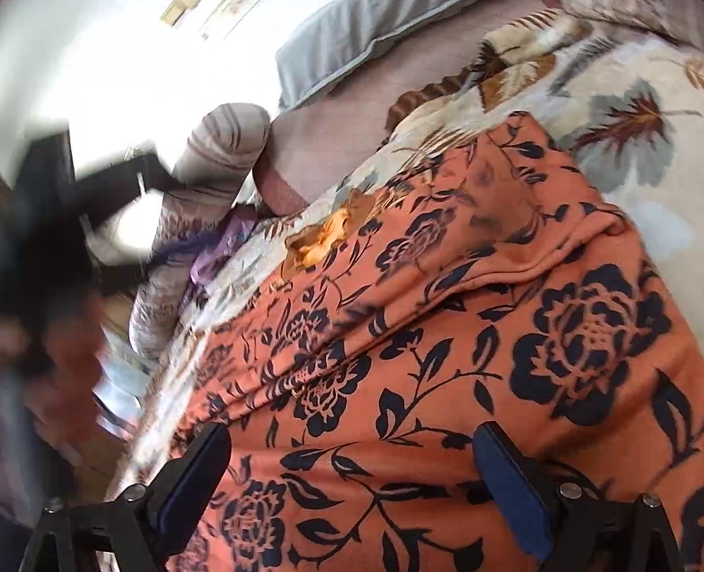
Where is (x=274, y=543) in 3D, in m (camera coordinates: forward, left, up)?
(0.127, 0.042, -0.135)

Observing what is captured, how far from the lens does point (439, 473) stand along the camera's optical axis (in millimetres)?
104

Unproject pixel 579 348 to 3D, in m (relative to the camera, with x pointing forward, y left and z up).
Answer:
(0.104, -0.091, -0.021)

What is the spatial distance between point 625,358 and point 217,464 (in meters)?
0.148

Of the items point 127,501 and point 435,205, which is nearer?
point 127,501

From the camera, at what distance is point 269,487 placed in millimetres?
157

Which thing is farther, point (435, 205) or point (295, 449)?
point (435, 205)

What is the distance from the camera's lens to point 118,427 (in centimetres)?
86.8

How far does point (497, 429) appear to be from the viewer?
9.2 cm

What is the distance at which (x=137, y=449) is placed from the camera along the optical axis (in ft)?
1.698

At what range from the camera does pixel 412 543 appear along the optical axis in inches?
3.53

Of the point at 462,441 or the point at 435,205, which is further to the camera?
the point at 435,205

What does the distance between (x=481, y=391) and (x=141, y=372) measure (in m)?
1.311

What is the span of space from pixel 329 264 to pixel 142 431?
2.055 ft

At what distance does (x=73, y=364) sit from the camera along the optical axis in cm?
11.5

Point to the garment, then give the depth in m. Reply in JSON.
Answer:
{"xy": [448, 340], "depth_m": 0.164}

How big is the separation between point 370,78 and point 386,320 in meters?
0.480

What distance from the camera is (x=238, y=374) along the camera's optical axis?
0.298m
